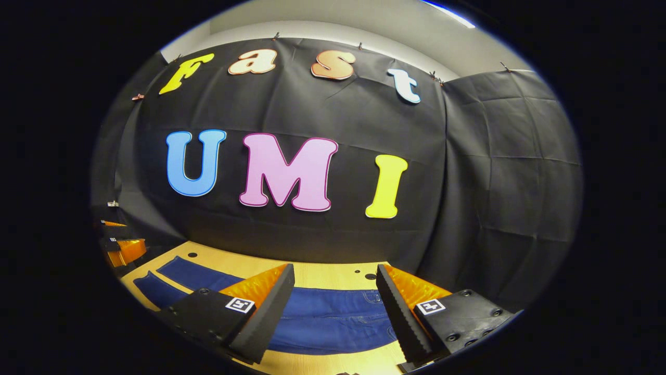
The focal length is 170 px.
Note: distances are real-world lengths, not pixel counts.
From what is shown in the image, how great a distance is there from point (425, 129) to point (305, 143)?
0.640m

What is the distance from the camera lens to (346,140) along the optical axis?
2.123 feet

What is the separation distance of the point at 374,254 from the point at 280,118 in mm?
828

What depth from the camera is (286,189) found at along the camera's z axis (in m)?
0.619

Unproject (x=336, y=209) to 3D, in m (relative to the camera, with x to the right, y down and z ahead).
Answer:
(0.011, 0.082, 0.686)

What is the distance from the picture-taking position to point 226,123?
1.768 ft

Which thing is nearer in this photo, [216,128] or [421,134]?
[216,128]

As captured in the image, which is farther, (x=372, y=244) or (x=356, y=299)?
(x=372, y=244)

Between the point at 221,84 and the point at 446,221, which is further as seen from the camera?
the point at 446,221

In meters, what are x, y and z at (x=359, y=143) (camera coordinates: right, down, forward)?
(0.107, -0.227, 0.662)

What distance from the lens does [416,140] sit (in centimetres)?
73.1

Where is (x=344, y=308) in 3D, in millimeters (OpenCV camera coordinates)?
(33, 410, 399)

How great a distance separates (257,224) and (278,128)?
44.6cm

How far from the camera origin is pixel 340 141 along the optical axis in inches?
25.29

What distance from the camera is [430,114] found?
2.430 ft

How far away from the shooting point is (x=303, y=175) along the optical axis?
625 mm

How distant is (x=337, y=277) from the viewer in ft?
2.002

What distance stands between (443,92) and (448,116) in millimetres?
257

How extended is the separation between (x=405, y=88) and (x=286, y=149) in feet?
2.396

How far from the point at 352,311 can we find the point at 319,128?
2.441ft

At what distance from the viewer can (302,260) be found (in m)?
0.694
